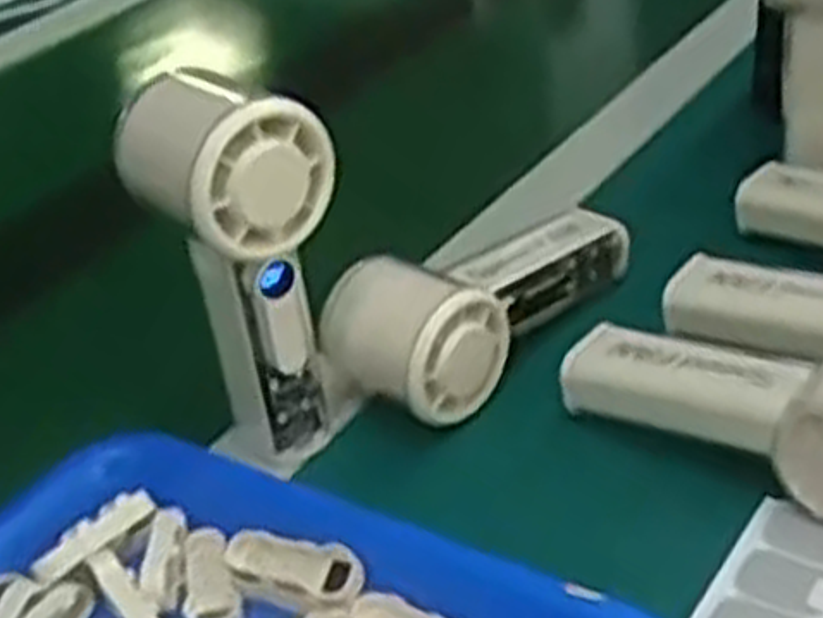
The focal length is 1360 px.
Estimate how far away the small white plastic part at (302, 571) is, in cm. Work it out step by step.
Endpoints: (223, 555), (365, 580)
True size: about 5.0 cm
Size in pixels = sqrt((365 - 223)^2 + (580 - 555)^2) = 144 px
Distance from the camera = focal length * true size / size in pixels = 1360 * 5.0 / 144 = 47.2 cm
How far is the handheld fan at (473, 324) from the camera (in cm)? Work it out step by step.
Endpoints: (317, 342), (626, 269)
True size: about 13.9 cm
Size in pixels = sqrt((626 - 317)^2 + (342 - 269)^2) = 318 px
Distance from the camera = focal length * true size / size in pixels = 1360 * 13.9 / 318 = 59.4 cm
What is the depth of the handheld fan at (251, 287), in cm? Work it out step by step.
Endpoints: (173, 71), (319, 449)
True size: about 15.2 cm
Size in pixels = sqrt((319 - 173)^2 + (449 - 71)^2) = 405 px
Distance from the camera = focal length * true size / size in pixels = 1360 * 15.2 / 405 = 51.0 cm
